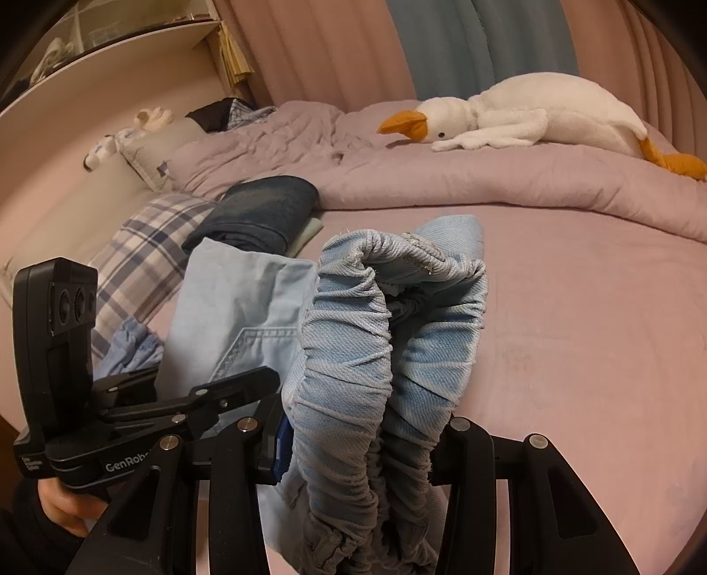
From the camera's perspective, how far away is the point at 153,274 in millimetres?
417

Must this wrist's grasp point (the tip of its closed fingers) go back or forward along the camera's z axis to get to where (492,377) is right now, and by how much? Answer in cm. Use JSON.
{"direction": "forward", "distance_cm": 7.2}

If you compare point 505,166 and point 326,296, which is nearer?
point 326,296

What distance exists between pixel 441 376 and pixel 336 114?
42.12 inches

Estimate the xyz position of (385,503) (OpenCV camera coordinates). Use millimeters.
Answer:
(12, 75, 82)

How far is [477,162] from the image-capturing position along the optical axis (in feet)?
1.165

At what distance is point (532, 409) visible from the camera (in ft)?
0.525

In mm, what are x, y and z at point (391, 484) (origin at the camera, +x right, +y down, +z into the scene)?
(14, 65, 82)

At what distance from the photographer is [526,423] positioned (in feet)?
0.510

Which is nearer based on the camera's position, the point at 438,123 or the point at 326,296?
the point at 326,296

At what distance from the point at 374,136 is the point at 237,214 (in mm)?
470

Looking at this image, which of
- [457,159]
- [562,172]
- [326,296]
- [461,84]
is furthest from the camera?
[461,84]

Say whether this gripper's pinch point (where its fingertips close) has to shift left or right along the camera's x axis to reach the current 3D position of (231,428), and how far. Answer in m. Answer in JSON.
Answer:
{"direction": "left", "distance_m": 0.040}

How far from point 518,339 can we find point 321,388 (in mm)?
215

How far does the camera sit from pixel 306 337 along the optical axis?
0.230ft

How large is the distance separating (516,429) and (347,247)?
18.2 cm

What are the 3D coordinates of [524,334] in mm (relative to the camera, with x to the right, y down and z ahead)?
(156, 28, 214)

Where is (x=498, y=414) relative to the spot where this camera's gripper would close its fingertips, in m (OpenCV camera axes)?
(0.108, 0.048, 0.046)

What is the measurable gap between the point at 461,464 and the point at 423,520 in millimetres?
44

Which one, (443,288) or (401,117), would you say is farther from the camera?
(401,117)

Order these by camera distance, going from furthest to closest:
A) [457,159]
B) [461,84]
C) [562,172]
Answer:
[461,84]
[457,159]
[562,172]

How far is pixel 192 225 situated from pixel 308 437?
557 mm

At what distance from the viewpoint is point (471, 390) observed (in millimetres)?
202

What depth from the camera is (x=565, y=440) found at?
0.129 meters

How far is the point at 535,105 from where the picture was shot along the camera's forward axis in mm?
314

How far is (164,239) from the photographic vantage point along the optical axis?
439 millimetres

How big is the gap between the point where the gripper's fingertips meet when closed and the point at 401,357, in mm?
50
